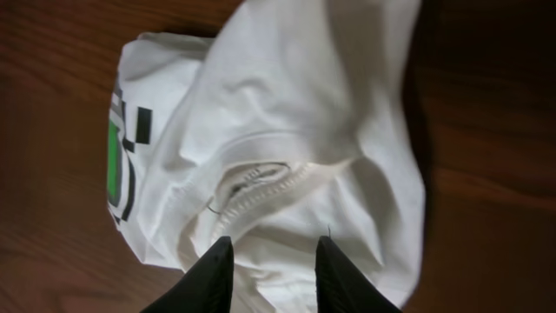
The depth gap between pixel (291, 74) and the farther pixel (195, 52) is 3.8cm.
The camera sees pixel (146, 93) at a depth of 19.4cm.
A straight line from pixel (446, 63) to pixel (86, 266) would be 37.5cm long.
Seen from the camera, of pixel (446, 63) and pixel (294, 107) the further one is pixel (446, 63).
